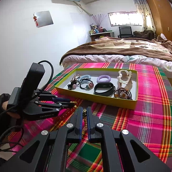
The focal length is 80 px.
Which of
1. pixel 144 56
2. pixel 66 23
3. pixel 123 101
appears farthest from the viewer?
pixel 66 23

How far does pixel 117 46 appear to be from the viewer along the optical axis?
91.9 centimetres

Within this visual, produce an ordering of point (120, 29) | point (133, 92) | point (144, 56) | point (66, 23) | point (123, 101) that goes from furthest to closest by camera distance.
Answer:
point (120, 29)
point (66, 23)
point (144, 56)
point (133, 92)
point (123, 101)

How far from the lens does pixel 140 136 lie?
11.6cm

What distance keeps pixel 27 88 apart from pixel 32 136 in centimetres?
15.9

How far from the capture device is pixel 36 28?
3.300 ft

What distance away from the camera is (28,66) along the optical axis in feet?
3.563

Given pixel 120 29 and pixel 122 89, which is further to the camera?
pixel 120 29

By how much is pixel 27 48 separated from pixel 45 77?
663mm

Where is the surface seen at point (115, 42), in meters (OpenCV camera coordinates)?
(0.419, -0.626, 1.000)

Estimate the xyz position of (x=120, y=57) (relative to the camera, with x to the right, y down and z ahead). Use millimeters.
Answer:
(298, -245, 618)

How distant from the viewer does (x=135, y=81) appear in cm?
25.2

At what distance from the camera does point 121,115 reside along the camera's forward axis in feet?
0.568

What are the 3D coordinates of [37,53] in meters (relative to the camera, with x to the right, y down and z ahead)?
(-0.861, -0.589, 1.175)

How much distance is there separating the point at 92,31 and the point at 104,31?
1.378ft

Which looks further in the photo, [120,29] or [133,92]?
[120,29]

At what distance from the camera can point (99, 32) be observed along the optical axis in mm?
2300

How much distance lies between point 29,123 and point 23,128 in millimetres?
33

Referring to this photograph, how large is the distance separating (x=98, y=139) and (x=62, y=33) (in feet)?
6.512

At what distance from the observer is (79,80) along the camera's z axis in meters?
0.340

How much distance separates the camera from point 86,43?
1.101 m

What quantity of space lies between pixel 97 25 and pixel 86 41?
2.871 ft
